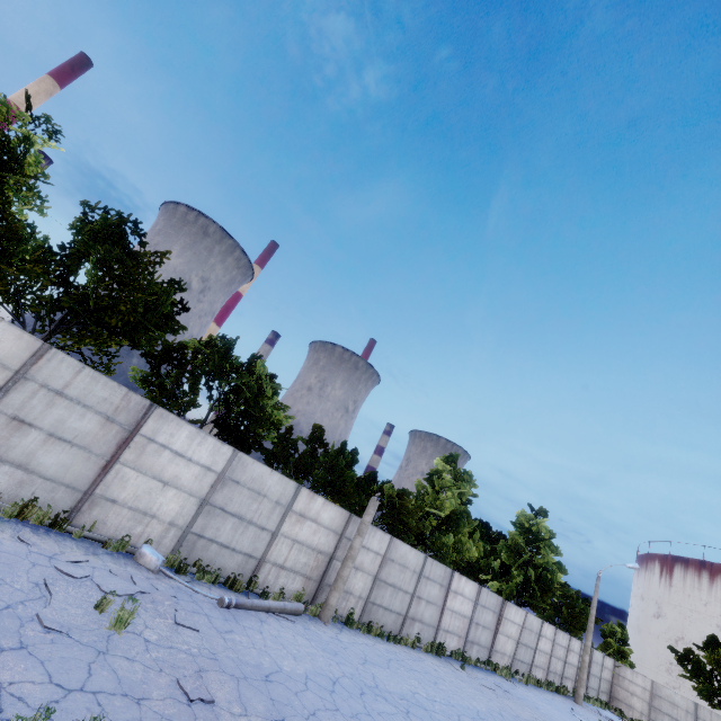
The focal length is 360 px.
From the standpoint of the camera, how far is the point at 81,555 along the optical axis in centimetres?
818

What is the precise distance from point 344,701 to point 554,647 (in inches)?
1078

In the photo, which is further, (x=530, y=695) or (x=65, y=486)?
(x=530, y=695)

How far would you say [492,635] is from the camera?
21734 millimetres

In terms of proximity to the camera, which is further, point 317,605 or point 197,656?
point 317,605

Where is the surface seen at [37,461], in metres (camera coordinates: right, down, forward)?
(-8.29, 2.59, 9.26)

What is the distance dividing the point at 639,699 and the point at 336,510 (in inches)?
1540

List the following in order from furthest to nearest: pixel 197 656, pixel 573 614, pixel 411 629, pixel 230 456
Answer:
pixel 573 614, pixel 411 629, pixel 230 456, pixel 197 656

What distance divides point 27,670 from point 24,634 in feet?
2.62

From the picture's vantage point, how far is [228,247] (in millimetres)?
79062

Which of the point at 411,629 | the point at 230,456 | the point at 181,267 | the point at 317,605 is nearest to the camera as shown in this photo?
the point at 230,456

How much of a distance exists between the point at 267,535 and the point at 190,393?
31.0ft

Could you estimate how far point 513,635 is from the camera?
22922 millimetres

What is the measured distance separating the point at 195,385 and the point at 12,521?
28.9 feet

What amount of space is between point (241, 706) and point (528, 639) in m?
25.9

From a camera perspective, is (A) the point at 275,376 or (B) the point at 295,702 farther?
(A) the point at 275,376

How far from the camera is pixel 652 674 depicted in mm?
77688

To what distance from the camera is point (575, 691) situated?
27.9 m

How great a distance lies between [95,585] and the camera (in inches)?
293

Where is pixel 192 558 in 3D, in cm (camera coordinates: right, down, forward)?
(-535, 629, 1146)

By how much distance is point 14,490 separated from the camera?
29.4 ft

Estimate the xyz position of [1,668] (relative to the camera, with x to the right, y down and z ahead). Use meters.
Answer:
(-4.39, 3.77, 4.41)

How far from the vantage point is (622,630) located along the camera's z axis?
118 feet
